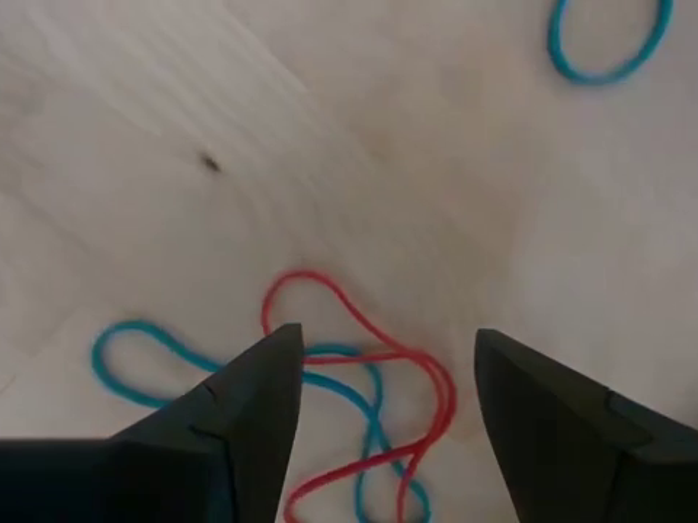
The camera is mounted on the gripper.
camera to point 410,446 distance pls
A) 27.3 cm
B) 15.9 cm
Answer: B
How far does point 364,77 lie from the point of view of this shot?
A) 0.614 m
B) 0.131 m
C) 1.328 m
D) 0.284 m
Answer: B
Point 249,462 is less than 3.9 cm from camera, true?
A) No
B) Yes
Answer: A
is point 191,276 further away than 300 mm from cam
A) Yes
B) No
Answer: B
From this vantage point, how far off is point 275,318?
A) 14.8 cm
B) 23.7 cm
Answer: A
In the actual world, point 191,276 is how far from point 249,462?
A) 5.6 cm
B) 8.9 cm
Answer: B
